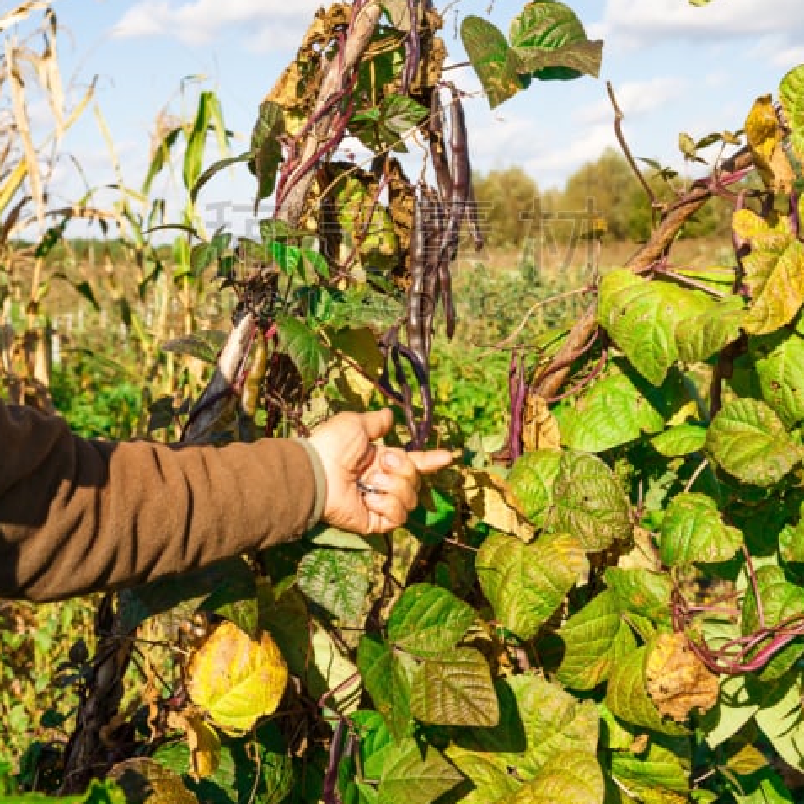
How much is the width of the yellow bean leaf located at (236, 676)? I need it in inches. 3.4 inches.
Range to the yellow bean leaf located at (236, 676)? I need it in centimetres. 140.6 centimetres.
